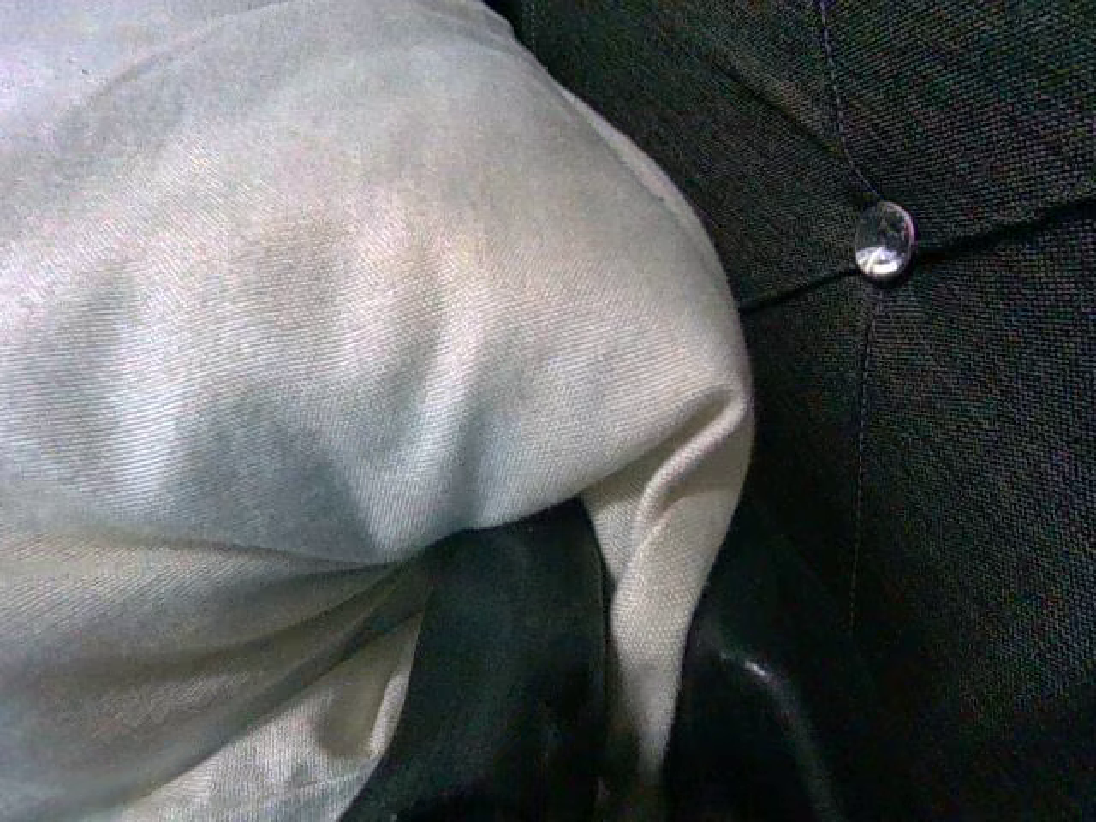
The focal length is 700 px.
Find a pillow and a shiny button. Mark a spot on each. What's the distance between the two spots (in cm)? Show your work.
Pillow: at (355, 300), depth ≈ 6.1 cm
Shiny button: at (884, 230), depth ≈ 15.2 cm
Gap in the image plane ≈ 9.5 cm
Depth gap = 15.2 - 6.1 = 9.1 cm
Straight-line distance = sqrt(gap in the image plane^2 + depth gap^2) = sqrt(9.5^2 + 9.1^2) = 13.2 cm
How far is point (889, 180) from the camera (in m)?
0.147
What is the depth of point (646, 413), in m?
0.064
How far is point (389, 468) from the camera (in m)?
0.065
